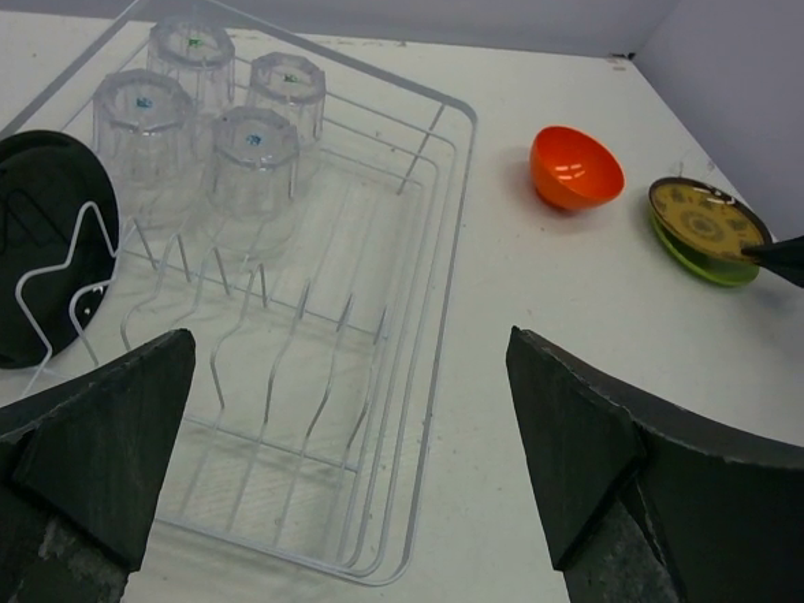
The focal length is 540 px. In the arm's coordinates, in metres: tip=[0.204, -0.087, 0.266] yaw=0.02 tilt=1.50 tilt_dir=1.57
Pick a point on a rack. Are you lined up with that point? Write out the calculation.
Rack: pixel (298, 462)
Going straight down, the gripper lands at: (250, 546)
Error right in the picture ≈ 0.026 m
Error up in the picture ≈ 0.055 m
Picture right, in the arm's axes = (cos(yaw), sin(yaw)) = (cos(0.02), sin(0.02)) = (1.000, 0.020)
Picture up, in the arm's axes = (-sin(yaw), cos(yaw)) = (-0.020, 1.000)
Move = error right × picture right + error up × picture up = 0.026 × (1.000, 0.020) + 0.055 × (-0.020, 1.000) = (0.025, 0.056) m
New position = tip + move = (0.204, -0.087) + (0.025, 0.056) = (0.229, -0.031) m
Length of the move = √(0.025² + 0.056²) = 0.061 m
Lined up (within 0.02 m)? 0.061 ≥ 0.02, so no
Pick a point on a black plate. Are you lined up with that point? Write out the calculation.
Black plate: pixel (8, 216)
Going straight down, the gripper lands at: (250, 546)
Error right in the picture ≈ -0.172 m
Error up in the picture ≈ 0.147 m
Picture right, in the arm's axes = (cos(yaw), sin(yaw)) = (cos(0.02), sin(0.02)) = (1.000, 0.020)
Picture up, in the arm's axes = (-sin(yaw), cos(yaw)) = (-0.020, 1.000)
Move = error right × picture right + error up × picture up = -0.172 × (1.000, 0.020) + 0.147 × (-0.020, 1.000) = (-0.175, 0.144) m
New position = tip + move = (0.204, -0.087) + (-0.175, 0.144) = (0.029, 0.057) m
Length of the move = √((-0.175)² + 0.144²) = 0.227 m
Lined up (within 0.02 m)? 0.227 ≥ 0.02, so no
